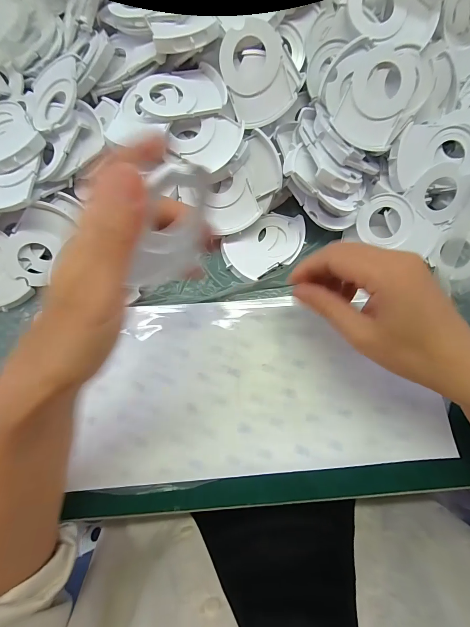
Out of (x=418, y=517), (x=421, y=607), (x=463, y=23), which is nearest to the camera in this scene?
(x=421, y=607)

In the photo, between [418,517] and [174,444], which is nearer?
[174,444]

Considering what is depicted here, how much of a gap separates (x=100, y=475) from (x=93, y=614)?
10.0 cm

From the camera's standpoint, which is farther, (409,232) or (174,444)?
(409,232)

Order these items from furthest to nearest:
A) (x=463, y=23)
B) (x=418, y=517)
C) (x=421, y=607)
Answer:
1. (x=418, y=517)
2. (x=463, y=23)
3. (x=421, y=607)

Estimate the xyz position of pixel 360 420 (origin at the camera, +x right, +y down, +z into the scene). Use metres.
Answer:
(0.106, 0.091, 0.249)

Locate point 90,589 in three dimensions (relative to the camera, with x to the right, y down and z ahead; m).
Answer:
(-0.123, 0.235, 0.251)

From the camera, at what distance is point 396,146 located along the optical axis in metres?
0.276

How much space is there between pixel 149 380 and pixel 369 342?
0.186 metres

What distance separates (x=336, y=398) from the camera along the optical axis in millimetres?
254

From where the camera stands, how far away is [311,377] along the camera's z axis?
260 mm

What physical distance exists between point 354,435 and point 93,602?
0.817ft

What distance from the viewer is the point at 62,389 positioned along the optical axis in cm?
13.8

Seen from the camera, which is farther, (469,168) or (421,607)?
(469,168)

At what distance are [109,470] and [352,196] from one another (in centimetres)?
32.5

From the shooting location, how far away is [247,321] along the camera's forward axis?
277 mm

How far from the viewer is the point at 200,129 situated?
273mm

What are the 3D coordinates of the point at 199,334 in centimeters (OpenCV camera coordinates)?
(-3.4, 2.0, 27.6)

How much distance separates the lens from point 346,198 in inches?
10.96

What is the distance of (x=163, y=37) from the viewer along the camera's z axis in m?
0.251

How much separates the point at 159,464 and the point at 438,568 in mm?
255

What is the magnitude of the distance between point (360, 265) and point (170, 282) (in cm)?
18.1

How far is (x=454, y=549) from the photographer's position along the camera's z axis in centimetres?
27.0
